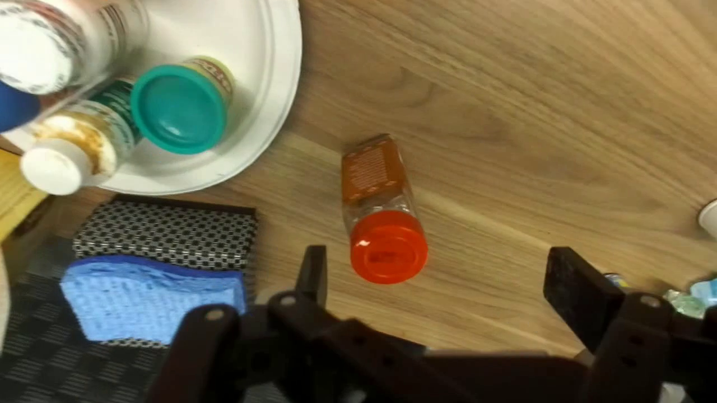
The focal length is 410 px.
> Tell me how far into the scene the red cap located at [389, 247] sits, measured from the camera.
8.8 inches.
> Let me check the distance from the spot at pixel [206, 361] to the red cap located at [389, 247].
5.6 inches.
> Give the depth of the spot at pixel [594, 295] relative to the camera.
5.0 inches.
